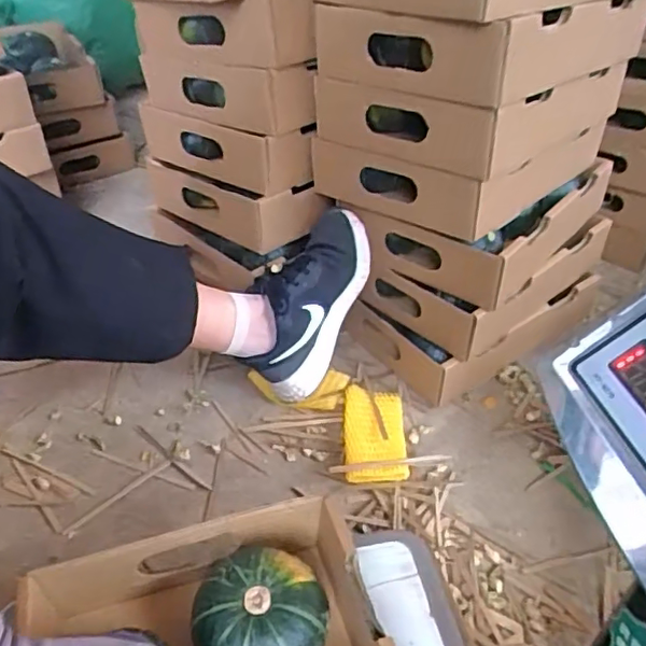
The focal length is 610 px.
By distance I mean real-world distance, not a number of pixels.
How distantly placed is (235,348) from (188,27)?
0.360 m

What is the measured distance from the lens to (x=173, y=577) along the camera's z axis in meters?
0.462

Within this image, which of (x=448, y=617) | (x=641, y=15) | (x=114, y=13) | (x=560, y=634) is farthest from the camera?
(x=114, y=13)

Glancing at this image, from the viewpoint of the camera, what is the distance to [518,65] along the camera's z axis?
52.2cm

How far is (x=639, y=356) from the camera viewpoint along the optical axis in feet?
1.072

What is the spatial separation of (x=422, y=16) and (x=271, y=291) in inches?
12.38

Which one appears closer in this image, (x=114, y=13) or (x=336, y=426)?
(x=336, y=426)

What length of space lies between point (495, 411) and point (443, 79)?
0.389 metres

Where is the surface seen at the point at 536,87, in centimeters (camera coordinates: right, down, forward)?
(19.9, -21.9, 56.8)

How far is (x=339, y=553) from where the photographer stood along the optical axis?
43.1cm

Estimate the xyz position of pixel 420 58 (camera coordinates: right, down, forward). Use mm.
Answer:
(93, -251, 578)

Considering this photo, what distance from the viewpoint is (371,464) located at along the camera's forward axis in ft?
2.102

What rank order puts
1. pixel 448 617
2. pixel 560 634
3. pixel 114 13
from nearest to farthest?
1. pixel 448 617
2. pixel 560 634
3. pixel 114 13

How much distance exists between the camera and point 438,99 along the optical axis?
0.564 m

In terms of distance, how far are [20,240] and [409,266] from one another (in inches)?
16.44

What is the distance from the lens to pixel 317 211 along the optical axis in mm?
754

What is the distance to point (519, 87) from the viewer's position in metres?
0.541

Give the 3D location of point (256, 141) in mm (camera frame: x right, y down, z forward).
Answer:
(-73, -199, 669)

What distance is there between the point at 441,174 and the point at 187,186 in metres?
0.330

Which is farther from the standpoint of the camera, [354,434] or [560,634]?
[354,434]

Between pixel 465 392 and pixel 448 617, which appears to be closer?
pixel 448 617

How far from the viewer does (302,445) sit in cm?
68.7

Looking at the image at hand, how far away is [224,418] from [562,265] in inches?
17.84
